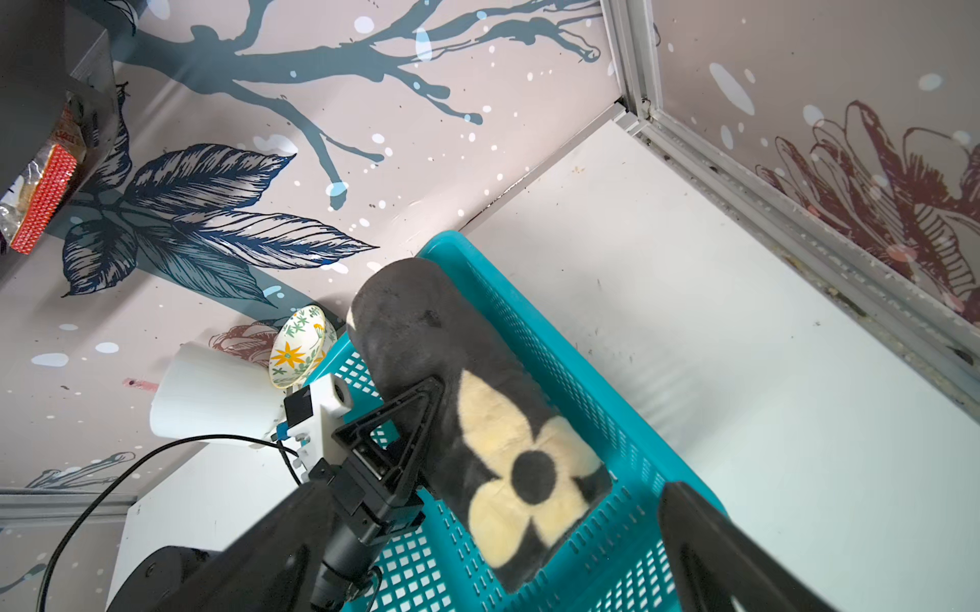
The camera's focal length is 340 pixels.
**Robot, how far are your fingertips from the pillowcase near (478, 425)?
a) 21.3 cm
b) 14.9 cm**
b) 14.9 cm

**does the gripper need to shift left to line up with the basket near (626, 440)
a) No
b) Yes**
a) No

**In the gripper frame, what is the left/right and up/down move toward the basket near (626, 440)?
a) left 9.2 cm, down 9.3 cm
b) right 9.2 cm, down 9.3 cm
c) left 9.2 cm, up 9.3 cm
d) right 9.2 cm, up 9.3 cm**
b) right 9.2 cm, down 9.3 cm

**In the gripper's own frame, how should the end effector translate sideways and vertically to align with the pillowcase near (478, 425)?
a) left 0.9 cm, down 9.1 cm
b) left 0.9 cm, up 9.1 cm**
a) left 0.9 cm, down 9.1 cm

